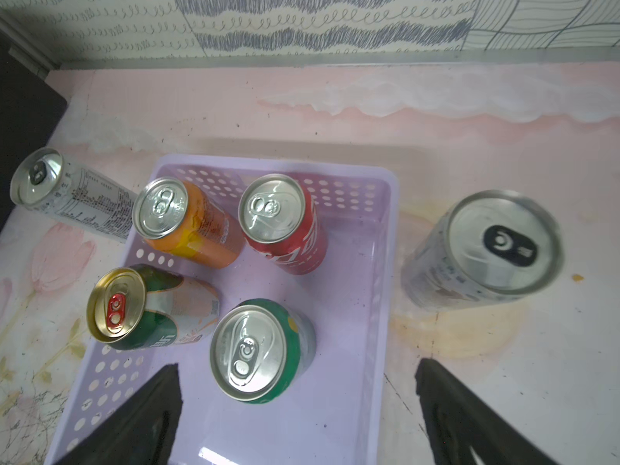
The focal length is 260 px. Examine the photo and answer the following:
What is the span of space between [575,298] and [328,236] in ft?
0.77

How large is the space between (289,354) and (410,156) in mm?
258

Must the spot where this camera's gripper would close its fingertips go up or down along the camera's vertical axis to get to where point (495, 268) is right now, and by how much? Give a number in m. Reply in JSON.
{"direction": "up", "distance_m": 0.032}

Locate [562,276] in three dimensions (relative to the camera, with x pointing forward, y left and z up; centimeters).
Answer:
(26.0, -23.9, -3.8)

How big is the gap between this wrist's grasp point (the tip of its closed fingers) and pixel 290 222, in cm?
11.6

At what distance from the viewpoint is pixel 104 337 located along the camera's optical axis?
19.5 centimetres

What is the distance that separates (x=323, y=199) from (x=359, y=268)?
3.19 inches

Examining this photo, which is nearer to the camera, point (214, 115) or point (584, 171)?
point (584, 171)

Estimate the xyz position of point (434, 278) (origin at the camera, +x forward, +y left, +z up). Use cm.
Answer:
(17.1, -7.9, -2.7)

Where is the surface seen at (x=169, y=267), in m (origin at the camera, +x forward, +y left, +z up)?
(0.310, 0.171, -0.040)

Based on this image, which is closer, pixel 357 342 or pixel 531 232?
pixel 531 232

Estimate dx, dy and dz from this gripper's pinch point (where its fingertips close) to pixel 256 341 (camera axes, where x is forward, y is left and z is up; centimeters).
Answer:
(7.9, 3.2, -2.0)

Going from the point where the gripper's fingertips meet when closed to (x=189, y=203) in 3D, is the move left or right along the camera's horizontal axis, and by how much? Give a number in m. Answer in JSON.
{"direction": "left", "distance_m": 0.100}

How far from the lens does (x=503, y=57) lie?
349 millimetres

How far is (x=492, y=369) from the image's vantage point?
0.812 feet

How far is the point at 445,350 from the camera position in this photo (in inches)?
10.14

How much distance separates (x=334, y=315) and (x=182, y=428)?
0.644 ft

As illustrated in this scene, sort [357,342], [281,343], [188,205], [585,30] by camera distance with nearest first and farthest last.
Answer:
[281,343], [188,205], [357,342], [585,30]

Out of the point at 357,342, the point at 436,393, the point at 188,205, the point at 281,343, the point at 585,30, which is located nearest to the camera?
the point at 436,393

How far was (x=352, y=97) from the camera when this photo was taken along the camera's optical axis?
36.1cm

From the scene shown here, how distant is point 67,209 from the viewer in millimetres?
225

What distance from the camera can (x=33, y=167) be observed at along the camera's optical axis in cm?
22.1

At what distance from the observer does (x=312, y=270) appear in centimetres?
29.9

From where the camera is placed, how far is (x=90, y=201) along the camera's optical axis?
0.24 meters

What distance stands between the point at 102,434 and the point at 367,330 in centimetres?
23.8

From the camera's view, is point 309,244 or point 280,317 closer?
point 280,317

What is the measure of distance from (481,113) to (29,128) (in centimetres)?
68.8
